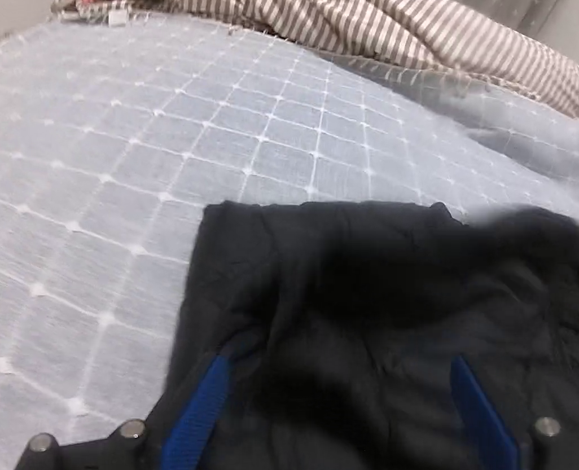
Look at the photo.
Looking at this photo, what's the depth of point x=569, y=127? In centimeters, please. 63.2
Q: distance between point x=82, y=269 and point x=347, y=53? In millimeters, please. 688
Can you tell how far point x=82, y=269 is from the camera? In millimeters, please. 248
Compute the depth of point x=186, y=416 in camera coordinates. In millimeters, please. 83
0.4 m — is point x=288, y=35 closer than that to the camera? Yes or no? no
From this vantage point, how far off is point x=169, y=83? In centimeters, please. 47.9
